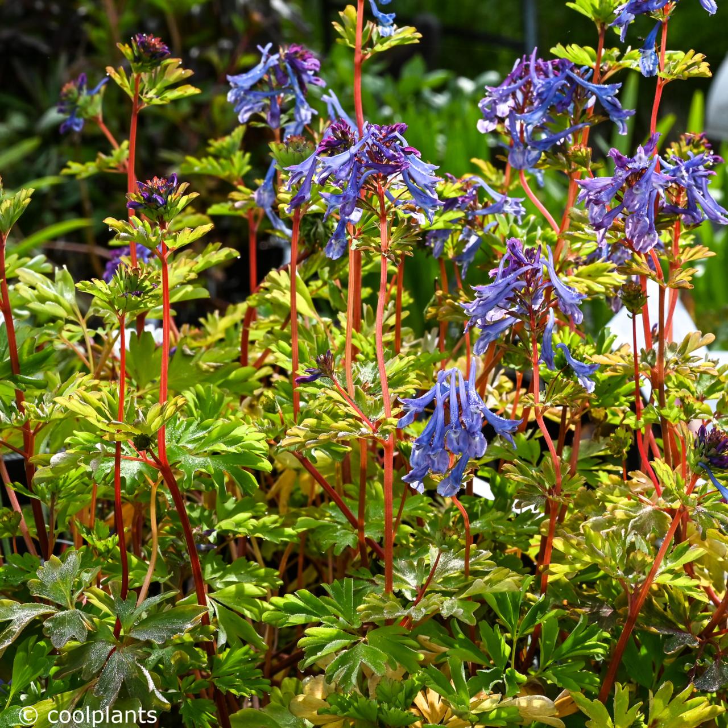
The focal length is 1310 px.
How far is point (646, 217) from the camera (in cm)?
73.5
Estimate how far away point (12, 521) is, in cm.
77.2
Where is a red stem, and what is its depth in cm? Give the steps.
Position in the image: (387, 416)
Edges: (379, 186), (387, 593)
Size in the image = sqrt((387 - 379)**2 + (593 - 186)**2) = 407 px
Physical size ~ 22.0 cm
Depth = focal length * physical size / size in the image = 1310 * 22.0 / 407 = 70.8 cm
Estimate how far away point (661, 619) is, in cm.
74.9
